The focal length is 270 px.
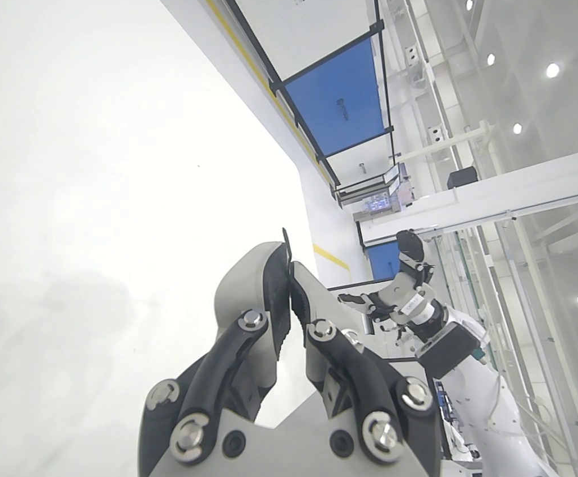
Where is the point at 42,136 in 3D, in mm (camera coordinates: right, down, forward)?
(-182, -74, 195)

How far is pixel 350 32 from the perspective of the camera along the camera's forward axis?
2333 millimetres

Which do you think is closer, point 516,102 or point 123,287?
point 123,287

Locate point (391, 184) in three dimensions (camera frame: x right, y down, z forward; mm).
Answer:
(1653, -842, 4156)

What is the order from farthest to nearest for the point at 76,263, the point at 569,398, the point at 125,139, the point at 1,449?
the point at 569,398
the point at 125,139
the point at 76,263
the point at 1,449

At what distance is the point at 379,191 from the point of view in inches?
165.27

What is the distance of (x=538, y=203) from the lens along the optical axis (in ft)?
11.710

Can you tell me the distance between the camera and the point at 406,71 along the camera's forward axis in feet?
16.220

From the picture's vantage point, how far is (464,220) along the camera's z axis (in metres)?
4.178

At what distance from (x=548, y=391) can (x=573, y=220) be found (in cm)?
280.9

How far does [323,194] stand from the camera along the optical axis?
3.712m

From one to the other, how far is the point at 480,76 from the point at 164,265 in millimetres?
6848

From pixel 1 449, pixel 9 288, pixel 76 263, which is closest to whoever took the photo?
pixel 1 449

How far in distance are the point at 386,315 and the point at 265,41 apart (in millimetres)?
2714

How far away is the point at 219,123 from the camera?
1.416 feet

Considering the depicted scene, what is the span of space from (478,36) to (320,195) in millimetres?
4433

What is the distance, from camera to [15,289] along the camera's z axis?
0.154 metres

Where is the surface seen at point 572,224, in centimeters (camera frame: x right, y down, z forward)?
(441.7, -21.9, 389.9)

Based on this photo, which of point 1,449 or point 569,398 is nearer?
point 1,449

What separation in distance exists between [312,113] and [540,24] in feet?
12.217

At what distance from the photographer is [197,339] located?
0.265 m

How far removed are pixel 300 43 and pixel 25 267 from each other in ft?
9.283

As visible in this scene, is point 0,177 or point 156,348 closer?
point 0,177
